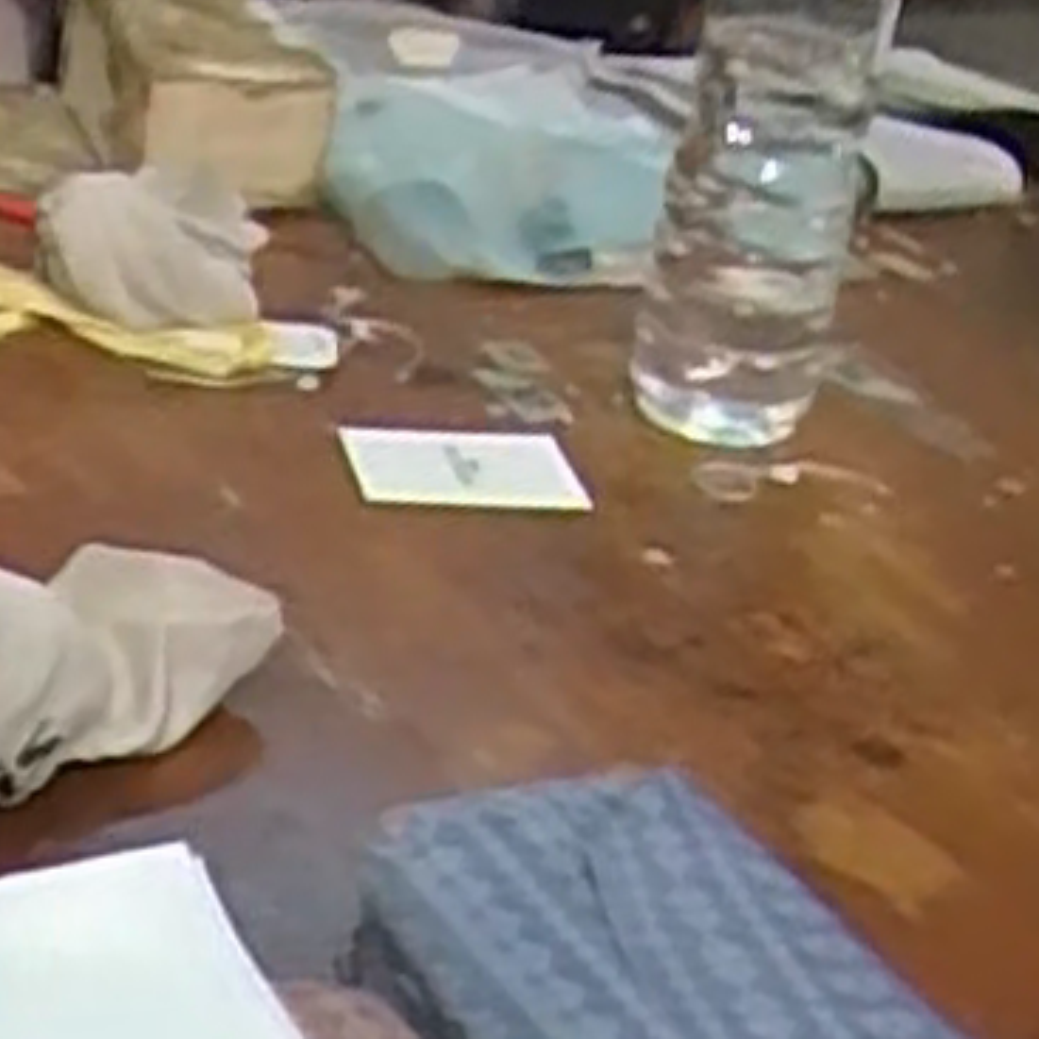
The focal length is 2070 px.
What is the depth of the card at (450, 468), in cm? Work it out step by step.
Opposite edges: (346, 463), (576, 471)
Real span: about 9.2 cm
Apparent span = sqrt((576 - 346)^2 + (471 - 463)^2) = 230 px
Distance = focal length * real span / apparent span = 2070 * 9.2 / 230 = 82.8 cm
